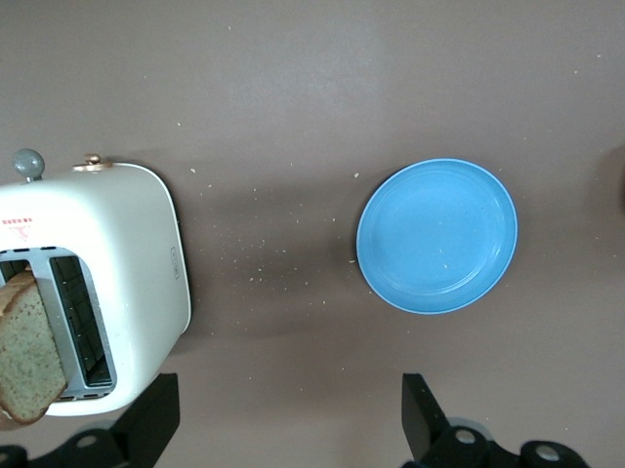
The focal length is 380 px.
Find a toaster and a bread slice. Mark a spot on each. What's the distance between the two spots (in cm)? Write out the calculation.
Toaster: pixel (94, 231), depth ≈ 31.3 cm
Bread slice: pixel (33, 382), depth ≈ 30.8 cm
Offset across the image ≈ 13.3 cm
Depth offset = 31.3 - 30.8 = 0.5 cm
Total distance = √(offset across the image² + depth offset²) = √(13.3² + 0.5²) = 13.3 cm
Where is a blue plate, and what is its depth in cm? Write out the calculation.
Pixel: (437, 236)
Edges: (356, 236), (517, 236)
Apparent size = 517 - 356 = 161 px
True size ≈ 19.9 cm
Depth = focal length × true size / apparent size = 380 × 19.9 / 161 = 47.0 cm
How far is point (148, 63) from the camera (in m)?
0.422
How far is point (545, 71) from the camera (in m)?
0.434
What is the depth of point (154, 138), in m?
0.444
